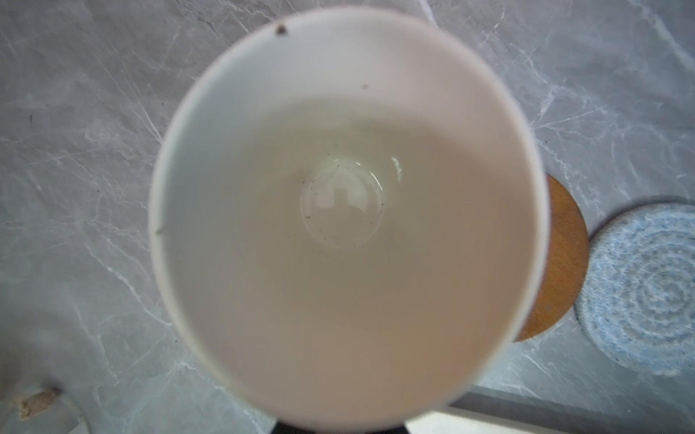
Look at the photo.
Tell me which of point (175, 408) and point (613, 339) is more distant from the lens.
Comparing point (175, 408) with point (613, 339), the object at greater depth is point (175, 408).
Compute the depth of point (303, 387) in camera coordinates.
Point (303, 387) has a depth from the camera of 60 mm.
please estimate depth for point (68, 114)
Seen from the camera, point (68, 114) lies at a depth of 177 mm.
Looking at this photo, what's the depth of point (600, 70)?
The distance between the lens and point (600, 70) is 157 mm.
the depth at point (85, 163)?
The camera's distance to point (85, 163) comes out to 178 mm.
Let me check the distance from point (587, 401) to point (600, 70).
Point (600, 70) lies at a distance from point (587, 401) of about 206 mm.
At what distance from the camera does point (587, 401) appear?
The range from the camera to point (587, 401) is 165 mm.
